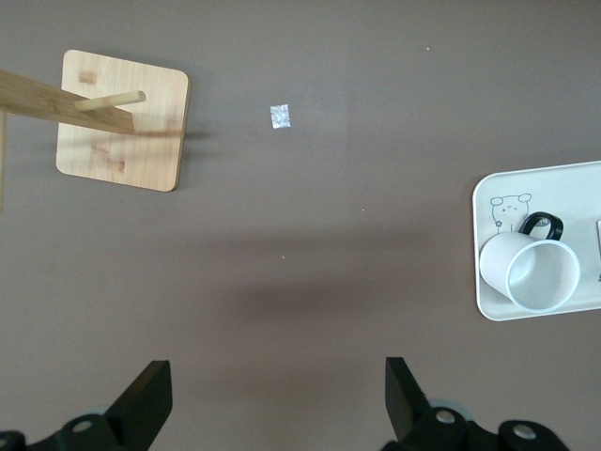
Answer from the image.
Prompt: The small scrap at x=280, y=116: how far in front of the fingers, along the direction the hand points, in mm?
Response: 342 millimeters

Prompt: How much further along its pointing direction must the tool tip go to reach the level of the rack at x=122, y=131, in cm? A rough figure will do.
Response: 31 centimeters

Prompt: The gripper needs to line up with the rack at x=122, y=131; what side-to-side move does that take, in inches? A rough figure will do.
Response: 9 inches to the left

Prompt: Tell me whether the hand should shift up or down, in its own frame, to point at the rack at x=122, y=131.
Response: up

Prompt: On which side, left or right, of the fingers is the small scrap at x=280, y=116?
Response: left

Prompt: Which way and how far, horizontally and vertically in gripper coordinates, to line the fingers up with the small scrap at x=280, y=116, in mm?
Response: 21 millimeters to the left and 184 millimeters up

